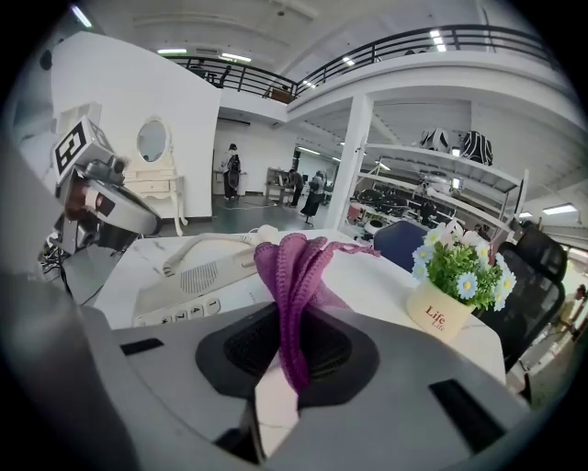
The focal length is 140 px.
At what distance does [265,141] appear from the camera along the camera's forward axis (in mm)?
4112

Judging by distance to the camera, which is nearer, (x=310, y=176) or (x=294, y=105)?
(x=294, y=105)

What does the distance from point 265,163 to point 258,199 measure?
1306 mm

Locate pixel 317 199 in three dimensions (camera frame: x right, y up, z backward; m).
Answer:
(0.628, 0.870, -3.434)

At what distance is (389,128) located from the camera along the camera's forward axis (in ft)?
7.671

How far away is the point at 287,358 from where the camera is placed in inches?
3.12

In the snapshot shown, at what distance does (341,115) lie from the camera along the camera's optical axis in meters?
2.511

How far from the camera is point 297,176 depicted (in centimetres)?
435.4

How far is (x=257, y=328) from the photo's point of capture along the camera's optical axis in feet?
0.238

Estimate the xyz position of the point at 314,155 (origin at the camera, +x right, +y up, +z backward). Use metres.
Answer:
(0.876, 3.123, -5.064)

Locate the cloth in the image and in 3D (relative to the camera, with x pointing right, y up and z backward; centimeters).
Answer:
[294,267], at (0.1, -2.4, -9.8)

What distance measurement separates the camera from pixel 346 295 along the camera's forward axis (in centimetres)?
23.8

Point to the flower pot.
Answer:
[452,303]

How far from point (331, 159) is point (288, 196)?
2.504 m

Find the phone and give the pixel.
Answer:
(197,276)

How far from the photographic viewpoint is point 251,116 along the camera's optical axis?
3.083m

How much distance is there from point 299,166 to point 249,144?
6.609ft

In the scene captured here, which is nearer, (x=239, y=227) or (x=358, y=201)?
(x=358, y=201)

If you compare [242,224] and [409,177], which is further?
[409,177]

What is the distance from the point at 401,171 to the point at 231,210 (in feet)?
21.094
